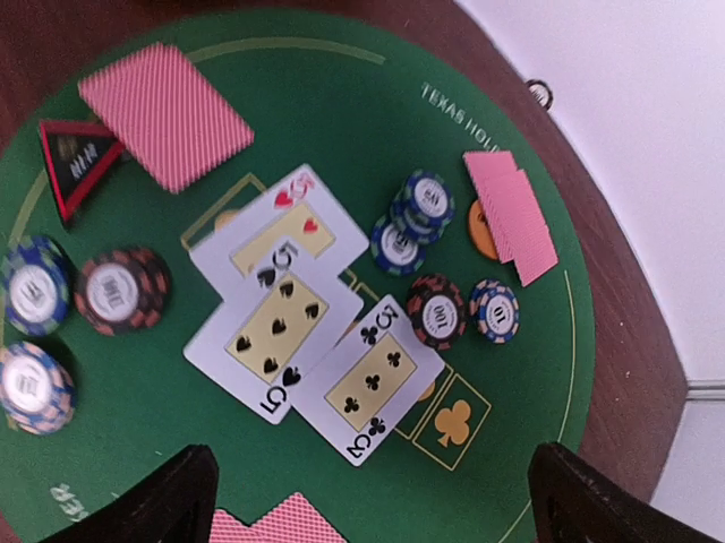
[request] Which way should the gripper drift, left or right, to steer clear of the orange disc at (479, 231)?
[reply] Left.
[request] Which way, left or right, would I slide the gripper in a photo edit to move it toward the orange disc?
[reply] Right.
